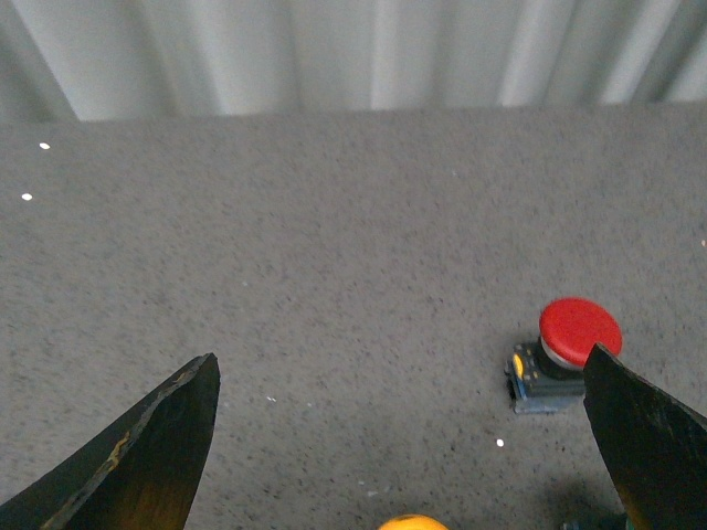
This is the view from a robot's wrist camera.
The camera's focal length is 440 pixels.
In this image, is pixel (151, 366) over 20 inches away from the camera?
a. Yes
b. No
b
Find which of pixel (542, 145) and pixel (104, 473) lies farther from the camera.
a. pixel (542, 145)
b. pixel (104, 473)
a
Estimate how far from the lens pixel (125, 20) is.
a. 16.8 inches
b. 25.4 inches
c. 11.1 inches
a
